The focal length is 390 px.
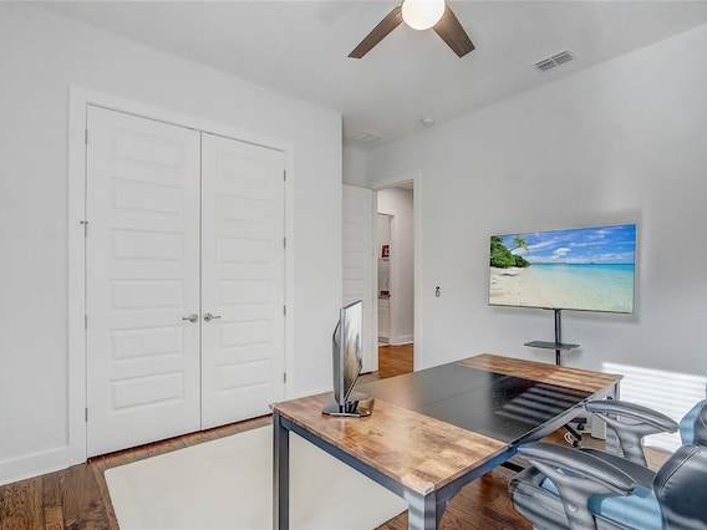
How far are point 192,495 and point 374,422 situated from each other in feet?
4.65

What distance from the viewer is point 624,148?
298 centimetres

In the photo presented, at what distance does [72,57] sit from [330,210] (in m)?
2.32

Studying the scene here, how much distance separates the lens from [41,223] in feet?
8.13

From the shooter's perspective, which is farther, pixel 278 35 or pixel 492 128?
pixel 492 128

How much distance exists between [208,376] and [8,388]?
124 cm

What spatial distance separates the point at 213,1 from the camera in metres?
2.41

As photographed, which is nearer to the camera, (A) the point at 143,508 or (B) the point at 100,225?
(A) the point at 143,508

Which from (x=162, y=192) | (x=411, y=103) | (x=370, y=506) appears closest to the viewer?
(x=370, y=506)

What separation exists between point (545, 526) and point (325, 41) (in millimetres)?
3037

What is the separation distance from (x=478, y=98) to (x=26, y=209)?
3.71 metres

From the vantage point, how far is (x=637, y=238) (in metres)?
2.89

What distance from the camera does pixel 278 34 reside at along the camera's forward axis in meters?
2.74

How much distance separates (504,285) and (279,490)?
2.60m

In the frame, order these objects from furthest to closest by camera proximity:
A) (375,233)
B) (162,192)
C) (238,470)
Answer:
(375,233) > (162,192) > (238,470)

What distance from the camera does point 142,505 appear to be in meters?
2.10

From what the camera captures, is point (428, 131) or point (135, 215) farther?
point (428, 131)

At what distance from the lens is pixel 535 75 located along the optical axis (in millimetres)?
3283

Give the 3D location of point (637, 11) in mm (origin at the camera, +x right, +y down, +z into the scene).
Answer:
(1821, -1622, 2484)

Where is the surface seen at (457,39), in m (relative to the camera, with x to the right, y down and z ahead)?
(0.59, -1.28, 2.21)

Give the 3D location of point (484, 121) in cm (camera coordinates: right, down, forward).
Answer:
(133, -145, 393)

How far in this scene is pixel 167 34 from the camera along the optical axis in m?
2.75

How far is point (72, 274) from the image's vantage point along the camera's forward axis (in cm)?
257
